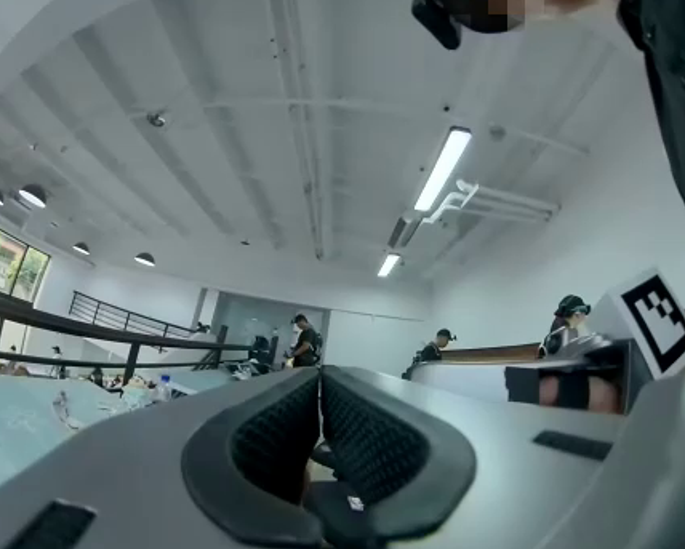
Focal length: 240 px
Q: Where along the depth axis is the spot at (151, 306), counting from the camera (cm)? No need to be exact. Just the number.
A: 550
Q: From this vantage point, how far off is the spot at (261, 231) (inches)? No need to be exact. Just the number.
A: 216
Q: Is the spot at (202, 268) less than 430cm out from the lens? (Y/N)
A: N
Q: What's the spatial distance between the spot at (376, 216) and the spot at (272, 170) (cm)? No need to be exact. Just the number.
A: 192
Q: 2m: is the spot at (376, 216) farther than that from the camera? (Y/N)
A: Y
